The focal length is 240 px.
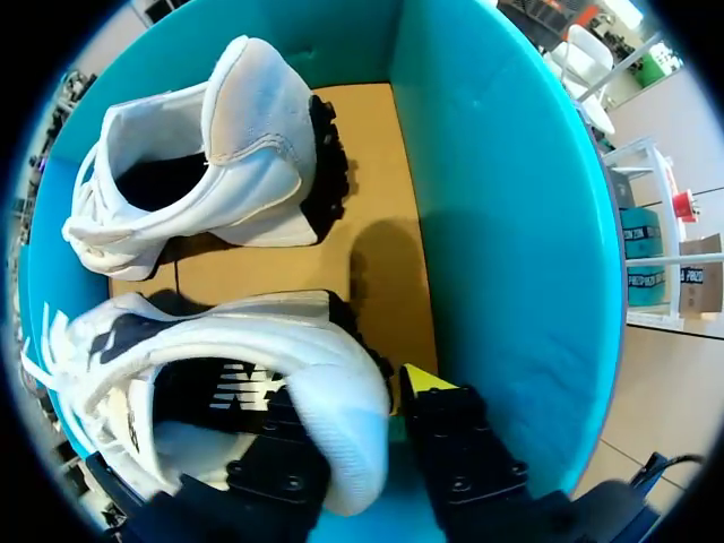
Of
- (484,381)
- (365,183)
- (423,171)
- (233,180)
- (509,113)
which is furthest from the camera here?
(365,183)

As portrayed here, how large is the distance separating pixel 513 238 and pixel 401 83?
0.149 meters

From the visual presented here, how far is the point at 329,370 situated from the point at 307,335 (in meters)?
0.015

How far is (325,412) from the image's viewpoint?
0.212 feet

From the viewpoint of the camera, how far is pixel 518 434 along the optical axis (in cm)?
6.6

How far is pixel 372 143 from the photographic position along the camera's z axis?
0.163m

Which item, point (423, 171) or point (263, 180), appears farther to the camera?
point (423, 171)

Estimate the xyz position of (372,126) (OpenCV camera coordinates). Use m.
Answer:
(-0.004, -0.121, 0.163)

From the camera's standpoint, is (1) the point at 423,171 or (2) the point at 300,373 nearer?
(2) the point at 300,373

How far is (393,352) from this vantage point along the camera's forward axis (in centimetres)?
16.7

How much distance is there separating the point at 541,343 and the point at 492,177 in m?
0.057

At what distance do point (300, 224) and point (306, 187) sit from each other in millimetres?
34

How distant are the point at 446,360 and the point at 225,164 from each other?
16.3 centimetres

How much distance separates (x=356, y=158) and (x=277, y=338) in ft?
0.466

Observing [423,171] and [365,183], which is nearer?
[423,171]

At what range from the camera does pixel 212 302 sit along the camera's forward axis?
156mm

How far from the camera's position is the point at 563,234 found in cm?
4.5

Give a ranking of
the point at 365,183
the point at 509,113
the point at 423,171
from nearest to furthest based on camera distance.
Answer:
the point at 509,113 < the point at 423,171 < the point at 365,183

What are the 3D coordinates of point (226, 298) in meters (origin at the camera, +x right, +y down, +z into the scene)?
(-0.116, 0.015, 0.157)

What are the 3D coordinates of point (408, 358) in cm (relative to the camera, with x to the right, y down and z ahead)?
(2.3, 5.9, 16.7)

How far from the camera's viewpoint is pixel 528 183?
53 mm

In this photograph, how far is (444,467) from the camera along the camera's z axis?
5.1 centimetres

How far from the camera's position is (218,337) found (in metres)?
0.071
